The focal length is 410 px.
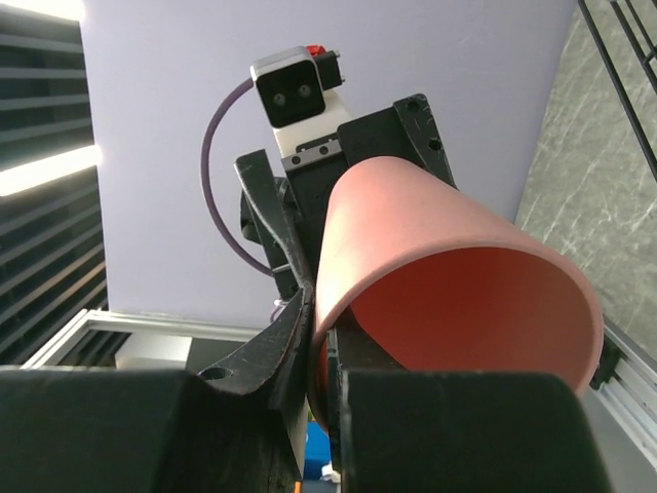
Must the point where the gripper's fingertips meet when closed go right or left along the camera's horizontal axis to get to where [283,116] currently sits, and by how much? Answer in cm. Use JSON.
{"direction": "left", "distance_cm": 3.1}

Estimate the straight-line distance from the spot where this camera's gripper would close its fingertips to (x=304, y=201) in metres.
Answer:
0.135

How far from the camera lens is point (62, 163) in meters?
2.659

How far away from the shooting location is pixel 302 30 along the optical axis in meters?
0.714

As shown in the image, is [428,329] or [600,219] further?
[600,219]

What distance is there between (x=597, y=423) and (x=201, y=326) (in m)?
0.772

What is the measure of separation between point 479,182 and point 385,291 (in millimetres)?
696

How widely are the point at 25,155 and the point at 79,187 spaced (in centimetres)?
48.7

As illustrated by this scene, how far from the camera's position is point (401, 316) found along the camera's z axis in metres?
0.181

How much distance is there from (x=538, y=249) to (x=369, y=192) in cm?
7.7

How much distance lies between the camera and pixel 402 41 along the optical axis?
28.22 inches

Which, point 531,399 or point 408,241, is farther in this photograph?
point 408,241

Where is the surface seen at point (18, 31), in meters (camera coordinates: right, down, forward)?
(-1.916, -1.288, 2.419)

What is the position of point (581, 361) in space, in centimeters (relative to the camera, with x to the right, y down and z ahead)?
(7.1, 3.4, 11.6)

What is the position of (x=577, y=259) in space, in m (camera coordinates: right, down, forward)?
(0.369, 0.023, 0.612)

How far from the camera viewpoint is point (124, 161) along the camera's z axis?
32.17 inches

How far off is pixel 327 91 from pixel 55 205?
10.785 ft

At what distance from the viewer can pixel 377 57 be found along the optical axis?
728 millimetres

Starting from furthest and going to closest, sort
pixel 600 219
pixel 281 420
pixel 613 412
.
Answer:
pixel 600 219 > pixel 613 412 > pixel 281 420

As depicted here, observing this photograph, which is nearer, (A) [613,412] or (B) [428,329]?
(B) [428,329]

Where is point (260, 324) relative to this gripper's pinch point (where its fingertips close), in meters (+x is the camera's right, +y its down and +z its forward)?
(-0.174, 0.170, 0.809)

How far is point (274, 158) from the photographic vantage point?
2.639ft

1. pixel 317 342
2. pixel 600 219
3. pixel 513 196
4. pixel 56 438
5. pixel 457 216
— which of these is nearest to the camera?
pixel 56 438

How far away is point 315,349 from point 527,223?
78.5 centimetres

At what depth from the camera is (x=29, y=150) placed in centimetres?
264.3

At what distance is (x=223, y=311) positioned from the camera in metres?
0.947

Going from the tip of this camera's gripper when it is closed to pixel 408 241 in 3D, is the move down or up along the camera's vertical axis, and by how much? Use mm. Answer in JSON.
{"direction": "up", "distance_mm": 19}
